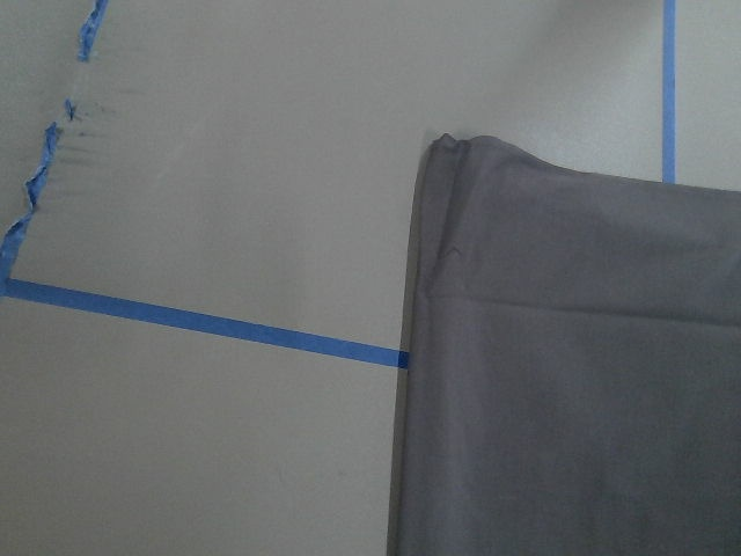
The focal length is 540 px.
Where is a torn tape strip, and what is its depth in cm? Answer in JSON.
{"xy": [21, 290], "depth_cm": 29.3}
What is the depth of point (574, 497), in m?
0.314
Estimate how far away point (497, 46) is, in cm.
38.6
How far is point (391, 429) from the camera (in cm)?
30.8
